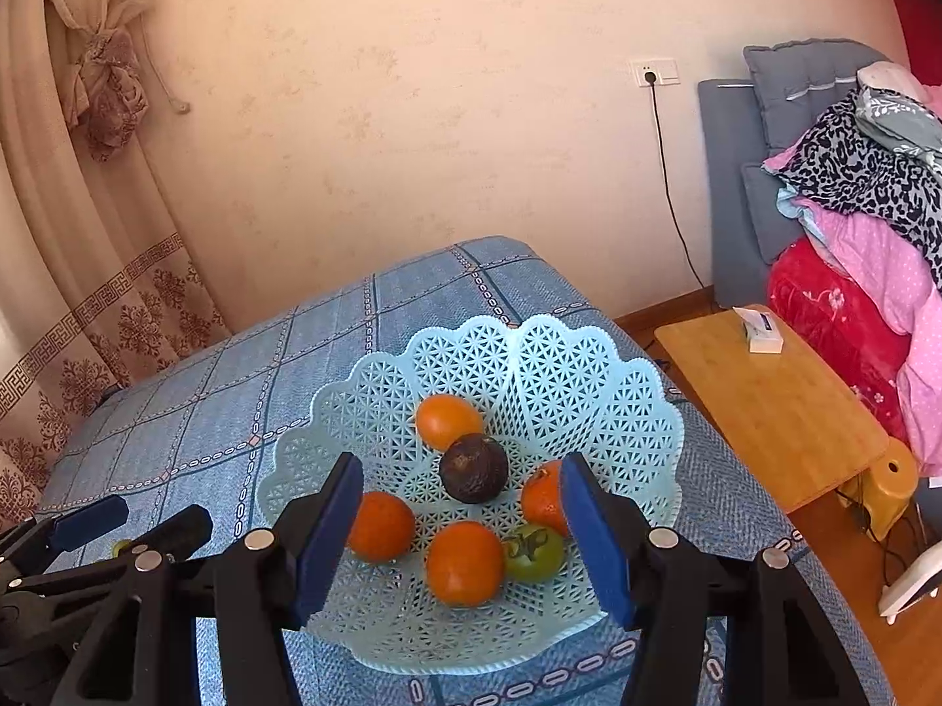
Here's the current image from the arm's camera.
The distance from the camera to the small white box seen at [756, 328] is 76.9 centimetres.
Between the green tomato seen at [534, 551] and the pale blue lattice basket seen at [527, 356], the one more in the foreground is the green tomato.
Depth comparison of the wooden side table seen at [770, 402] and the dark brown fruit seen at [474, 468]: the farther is the wooden side table.
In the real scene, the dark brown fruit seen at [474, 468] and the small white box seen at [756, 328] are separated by 91.5 centimetres, point to point.
